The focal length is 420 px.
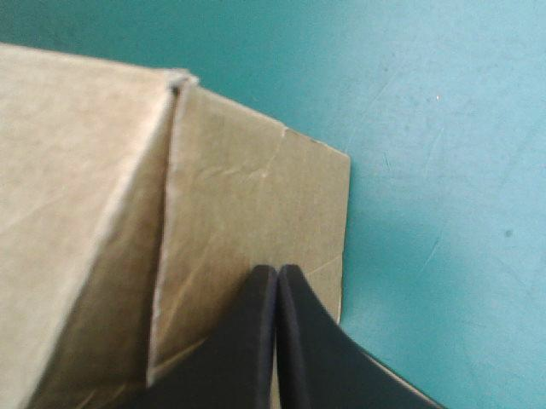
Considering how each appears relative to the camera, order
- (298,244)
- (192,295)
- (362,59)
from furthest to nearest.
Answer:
1. (362,59)
2. (298,244)
3. (192,295)

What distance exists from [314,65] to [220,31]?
72 millimetres

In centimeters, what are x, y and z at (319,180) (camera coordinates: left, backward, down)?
(-2.2, -19.2, -0.2)

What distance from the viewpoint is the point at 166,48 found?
30.4 cm

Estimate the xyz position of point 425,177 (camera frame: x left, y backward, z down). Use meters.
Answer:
(-0.091, -0.251, -0.004)

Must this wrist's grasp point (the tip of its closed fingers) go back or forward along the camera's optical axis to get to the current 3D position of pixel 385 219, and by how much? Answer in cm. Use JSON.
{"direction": "forward", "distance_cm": 13.4}

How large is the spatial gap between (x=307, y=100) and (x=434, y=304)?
0.146 m

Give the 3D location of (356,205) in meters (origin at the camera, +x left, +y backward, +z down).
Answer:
(-0.052, -0.262, 0.013)

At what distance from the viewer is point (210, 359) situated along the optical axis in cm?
7.3

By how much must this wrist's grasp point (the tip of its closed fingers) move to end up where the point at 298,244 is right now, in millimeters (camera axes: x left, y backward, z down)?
(-9, -46, -8)

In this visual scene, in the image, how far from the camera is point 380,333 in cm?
25.2

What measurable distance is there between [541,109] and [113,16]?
0.961 feet

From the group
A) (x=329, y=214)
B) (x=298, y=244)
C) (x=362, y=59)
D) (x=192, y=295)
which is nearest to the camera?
(x=192, y=295)

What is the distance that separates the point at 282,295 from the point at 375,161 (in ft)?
0.579

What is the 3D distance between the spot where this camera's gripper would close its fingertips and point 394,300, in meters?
0.152

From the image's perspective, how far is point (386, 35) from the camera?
26.1 centimetres

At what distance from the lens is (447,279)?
9.60 inches

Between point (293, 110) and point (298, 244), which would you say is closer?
point (298, 244)

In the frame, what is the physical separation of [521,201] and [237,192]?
19.1 cm

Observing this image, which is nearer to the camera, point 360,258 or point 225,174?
point 225,174

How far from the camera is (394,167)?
25.7 cm

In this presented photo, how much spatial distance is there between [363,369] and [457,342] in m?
0.199

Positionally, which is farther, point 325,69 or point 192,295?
point 325,69

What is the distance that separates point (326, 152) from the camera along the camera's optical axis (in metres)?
0.202

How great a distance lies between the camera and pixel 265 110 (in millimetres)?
281

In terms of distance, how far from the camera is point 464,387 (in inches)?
9.32

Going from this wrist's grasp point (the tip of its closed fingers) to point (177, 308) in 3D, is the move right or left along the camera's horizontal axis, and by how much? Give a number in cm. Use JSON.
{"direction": "left", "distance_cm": 2.2}
